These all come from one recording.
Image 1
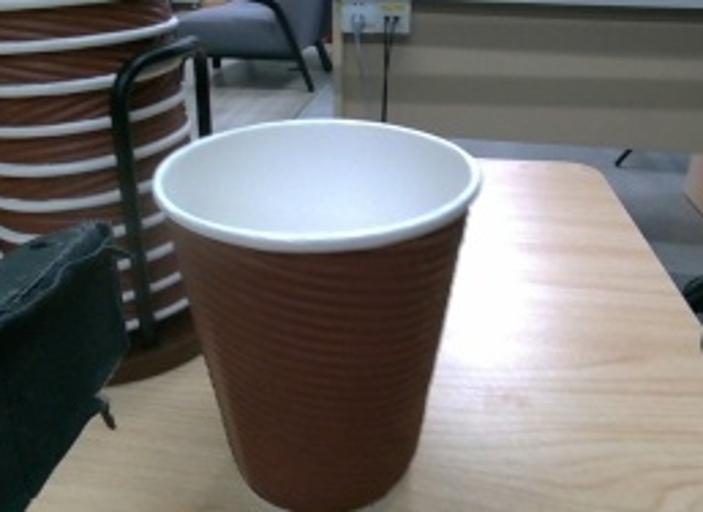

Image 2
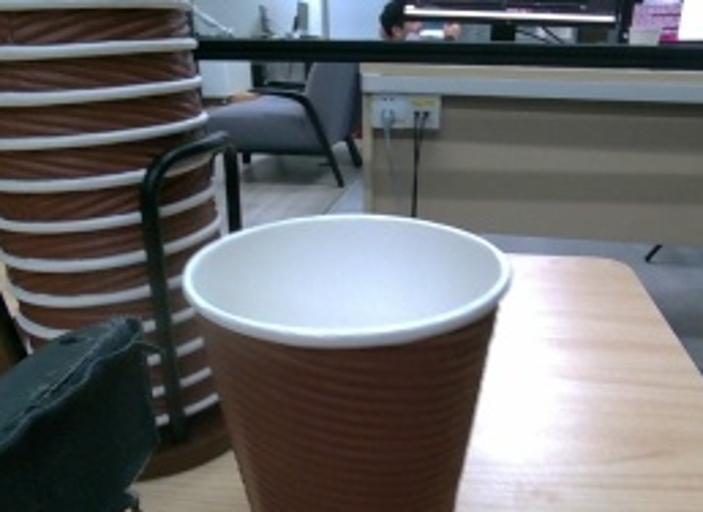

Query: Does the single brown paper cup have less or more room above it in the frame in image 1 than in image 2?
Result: less
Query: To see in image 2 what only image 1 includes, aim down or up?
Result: down
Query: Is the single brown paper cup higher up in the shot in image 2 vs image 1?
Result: no
